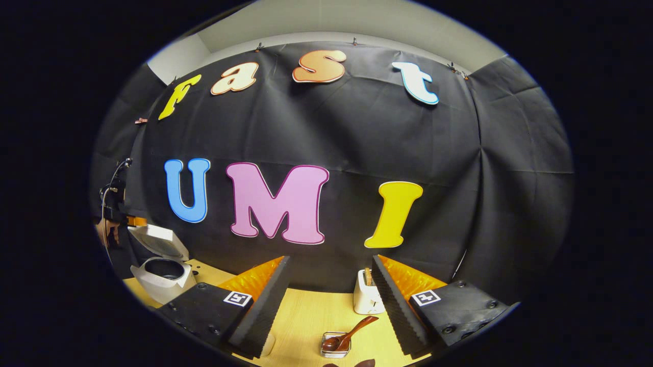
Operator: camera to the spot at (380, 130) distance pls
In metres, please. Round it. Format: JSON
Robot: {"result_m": 0.50}
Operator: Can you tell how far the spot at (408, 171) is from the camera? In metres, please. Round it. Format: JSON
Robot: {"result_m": 0.52}
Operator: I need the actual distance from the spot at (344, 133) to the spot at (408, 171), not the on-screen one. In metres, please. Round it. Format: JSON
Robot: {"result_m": 0.26}
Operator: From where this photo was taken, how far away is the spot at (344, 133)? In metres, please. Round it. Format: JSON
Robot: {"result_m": 0.51}
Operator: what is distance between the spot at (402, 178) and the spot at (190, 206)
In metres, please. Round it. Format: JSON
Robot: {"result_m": 0.86}
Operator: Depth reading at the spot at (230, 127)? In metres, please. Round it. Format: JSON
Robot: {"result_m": 0.47}
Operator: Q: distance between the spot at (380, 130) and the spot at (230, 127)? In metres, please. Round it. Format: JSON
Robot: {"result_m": 0.53}
